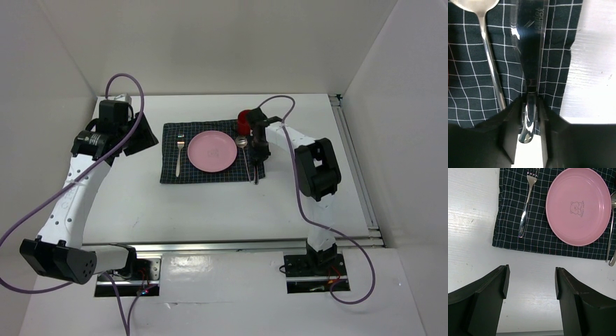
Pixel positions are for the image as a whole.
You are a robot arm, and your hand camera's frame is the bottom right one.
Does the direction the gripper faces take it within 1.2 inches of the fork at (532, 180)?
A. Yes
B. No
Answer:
B
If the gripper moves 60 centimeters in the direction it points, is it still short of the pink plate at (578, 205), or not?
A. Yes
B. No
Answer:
B
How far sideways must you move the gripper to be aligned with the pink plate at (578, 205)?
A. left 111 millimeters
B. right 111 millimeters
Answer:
B
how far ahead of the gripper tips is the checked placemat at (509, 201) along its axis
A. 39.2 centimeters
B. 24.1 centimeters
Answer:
B
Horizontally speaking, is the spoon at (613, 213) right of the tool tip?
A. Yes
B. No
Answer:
A
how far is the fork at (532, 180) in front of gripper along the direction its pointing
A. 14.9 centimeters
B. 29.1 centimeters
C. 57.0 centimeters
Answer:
B
